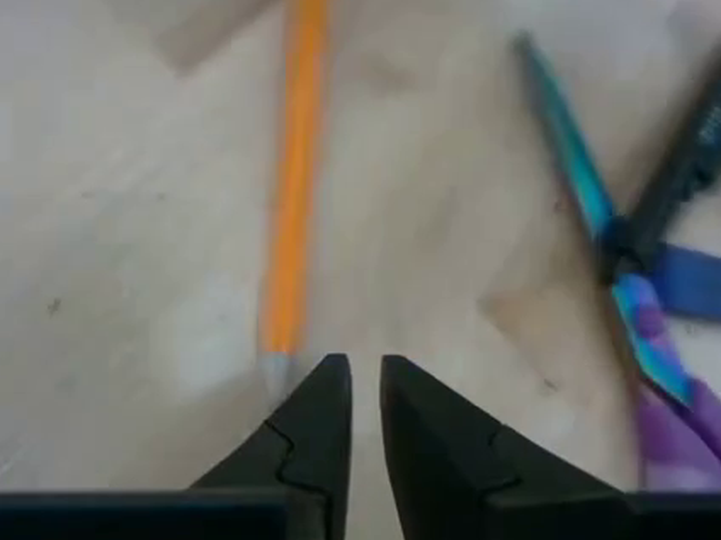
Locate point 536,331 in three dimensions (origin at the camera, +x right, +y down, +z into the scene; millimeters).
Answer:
(47, 17, 152)

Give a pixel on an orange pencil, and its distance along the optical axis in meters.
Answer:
(295, 174), 0.129 meters

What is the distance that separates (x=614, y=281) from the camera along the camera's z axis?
0.500 feet

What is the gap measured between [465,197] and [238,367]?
0.246 ft

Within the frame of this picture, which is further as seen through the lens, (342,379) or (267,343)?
(267,343)

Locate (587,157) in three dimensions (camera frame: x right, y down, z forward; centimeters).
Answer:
(6.6, -3.3, 16.7)

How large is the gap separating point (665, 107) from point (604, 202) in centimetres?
5.5

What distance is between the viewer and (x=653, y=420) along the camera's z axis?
156 millimetres

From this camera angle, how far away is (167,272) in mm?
112

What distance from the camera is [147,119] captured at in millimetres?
116

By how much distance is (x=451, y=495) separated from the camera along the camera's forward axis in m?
0.068

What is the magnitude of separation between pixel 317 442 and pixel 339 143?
86 millimetres

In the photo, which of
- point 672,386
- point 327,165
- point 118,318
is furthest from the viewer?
point 672,386

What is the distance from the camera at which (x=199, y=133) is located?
0.396 ft

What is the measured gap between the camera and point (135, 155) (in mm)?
114

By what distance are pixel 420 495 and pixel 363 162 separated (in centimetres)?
8.4

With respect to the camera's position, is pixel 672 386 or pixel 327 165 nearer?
pixel 327 165

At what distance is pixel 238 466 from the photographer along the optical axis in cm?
6.2
